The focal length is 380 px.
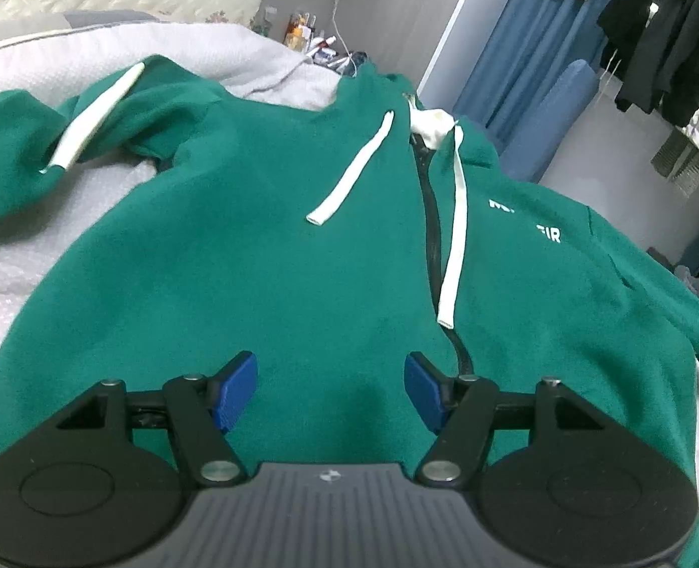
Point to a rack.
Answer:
[658,31]

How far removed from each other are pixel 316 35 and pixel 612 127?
67.04 inches

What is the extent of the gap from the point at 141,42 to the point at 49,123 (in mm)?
260

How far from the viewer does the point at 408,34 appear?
1146 mm

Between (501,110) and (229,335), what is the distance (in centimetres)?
217.6

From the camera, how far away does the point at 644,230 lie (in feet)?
5.99

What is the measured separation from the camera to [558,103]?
3.634 feet

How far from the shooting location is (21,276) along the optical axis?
188 mm

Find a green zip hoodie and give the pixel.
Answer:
[282, 258]

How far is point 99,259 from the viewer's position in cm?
17.8

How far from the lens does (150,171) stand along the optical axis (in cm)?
30.4

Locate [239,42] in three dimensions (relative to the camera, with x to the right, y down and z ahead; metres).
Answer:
(-0.171, -0.379, 0.488)

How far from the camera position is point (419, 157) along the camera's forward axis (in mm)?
470

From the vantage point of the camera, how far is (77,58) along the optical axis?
0.29 meters

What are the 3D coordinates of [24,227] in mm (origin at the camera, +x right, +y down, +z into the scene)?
(-262, -44, 218)

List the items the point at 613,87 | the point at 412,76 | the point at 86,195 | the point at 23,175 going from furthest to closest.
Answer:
the point at 613,87
the point at 412,76
the point at 86,195
the point at 23,175

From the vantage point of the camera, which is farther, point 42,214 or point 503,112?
point 503,112

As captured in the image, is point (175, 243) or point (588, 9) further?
point (588, 9)

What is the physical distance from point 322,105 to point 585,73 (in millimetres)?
1154
